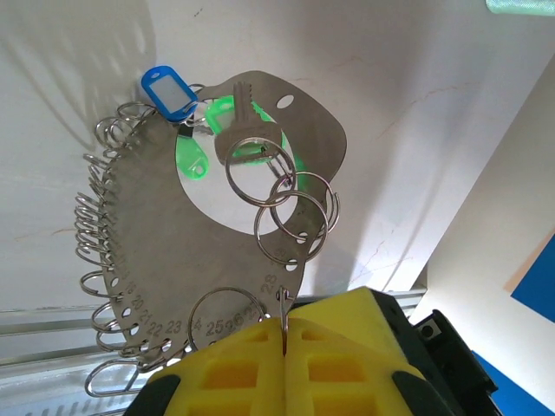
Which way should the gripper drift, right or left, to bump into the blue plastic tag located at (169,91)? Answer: left
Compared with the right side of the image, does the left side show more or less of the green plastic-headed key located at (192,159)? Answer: more
